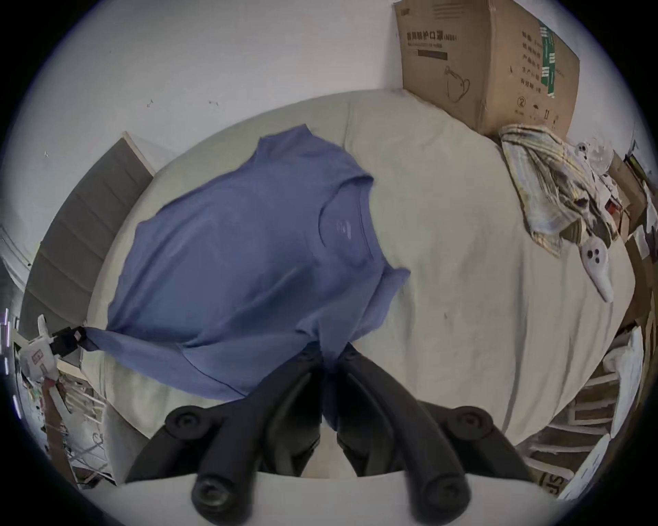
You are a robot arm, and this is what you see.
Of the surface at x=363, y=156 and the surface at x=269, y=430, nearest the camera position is the surface at x=269, y=430.
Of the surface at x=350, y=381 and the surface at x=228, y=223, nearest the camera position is the surface at x=350, y=381.
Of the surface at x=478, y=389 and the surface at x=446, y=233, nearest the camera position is the surface at x=478, y=389.
